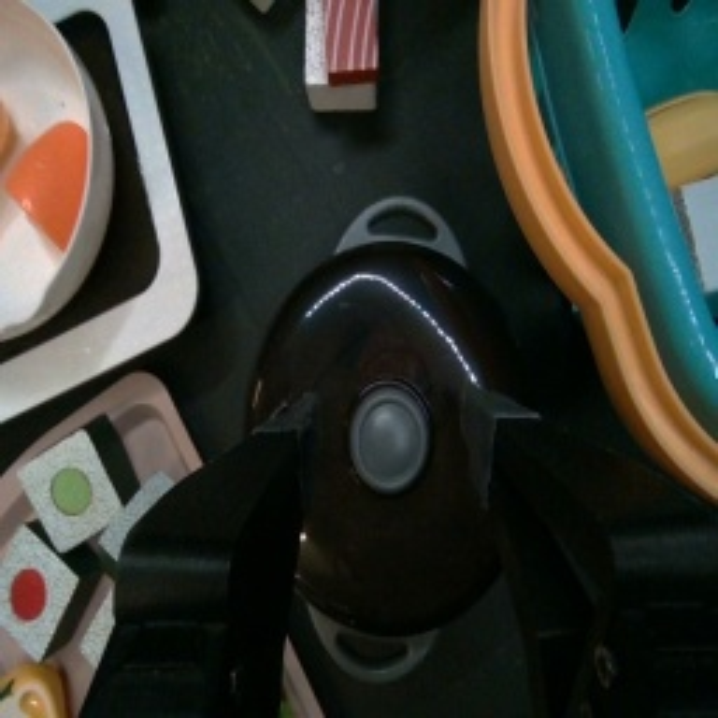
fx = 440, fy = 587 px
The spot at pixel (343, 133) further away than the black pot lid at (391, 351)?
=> yes
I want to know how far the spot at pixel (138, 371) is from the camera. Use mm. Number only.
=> 241
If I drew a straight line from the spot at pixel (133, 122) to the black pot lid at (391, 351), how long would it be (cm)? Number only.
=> 16.7
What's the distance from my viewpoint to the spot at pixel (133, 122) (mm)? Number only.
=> 222
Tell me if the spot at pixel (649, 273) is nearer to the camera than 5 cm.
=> no
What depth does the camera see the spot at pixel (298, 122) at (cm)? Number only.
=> 24.8
